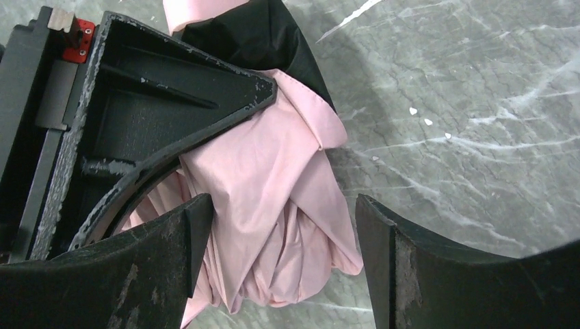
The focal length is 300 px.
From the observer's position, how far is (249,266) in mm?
131

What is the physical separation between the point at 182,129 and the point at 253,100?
0.037 metres

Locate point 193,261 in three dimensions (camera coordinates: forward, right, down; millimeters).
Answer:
(121, -42, 40)

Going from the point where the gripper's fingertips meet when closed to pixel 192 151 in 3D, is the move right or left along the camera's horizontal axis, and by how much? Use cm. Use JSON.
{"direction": "left", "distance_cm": 4.2}

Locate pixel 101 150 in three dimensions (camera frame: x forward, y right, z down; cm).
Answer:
(11.5, -7.6, -0.5)

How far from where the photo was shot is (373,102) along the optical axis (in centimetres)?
18.3

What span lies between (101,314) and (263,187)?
0.081 metres

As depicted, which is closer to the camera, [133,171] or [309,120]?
[133,171]

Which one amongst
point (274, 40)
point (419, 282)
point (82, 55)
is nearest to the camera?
point (419, 282)

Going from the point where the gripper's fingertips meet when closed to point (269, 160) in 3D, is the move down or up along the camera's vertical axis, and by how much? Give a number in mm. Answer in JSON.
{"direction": "up", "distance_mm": 20}

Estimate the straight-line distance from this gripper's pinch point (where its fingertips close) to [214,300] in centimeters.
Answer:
7.8

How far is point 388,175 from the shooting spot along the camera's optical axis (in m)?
0.183

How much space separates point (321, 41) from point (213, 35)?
77 mm

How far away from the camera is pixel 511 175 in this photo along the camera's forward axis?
0.161 m

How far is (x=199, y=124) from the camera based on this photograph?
5.32 inches

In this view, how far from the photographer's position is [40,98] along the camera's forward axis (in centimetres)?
10.9

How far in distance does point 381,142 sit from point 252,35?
97 millimetres

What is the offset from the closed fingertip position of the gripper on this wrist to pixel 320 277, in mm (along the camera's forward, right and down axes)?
(5, 19, 41)

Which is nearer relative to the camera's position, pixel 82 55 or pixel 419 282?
pixel 419 282

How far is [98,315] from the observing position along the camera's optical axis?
0.064 meters

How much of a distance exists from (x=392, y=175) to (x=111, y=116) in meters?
0.151

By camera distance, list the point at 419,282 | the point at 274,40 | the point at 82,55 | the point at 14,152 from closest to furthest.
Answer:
the point at 419,282 → the point at 14,152 → the point at 82,55 → the point at 274,40

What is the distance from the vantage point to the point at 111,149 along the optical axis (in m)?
0.117

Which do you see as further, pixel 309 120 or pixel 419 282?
pixel 309 120

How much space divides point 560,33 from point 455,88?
5.3 cm

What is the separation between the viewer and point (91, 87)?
109 mm

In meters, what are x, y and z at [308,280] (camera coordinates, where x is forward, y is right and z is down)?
(0.150, 0.007, 0.060)
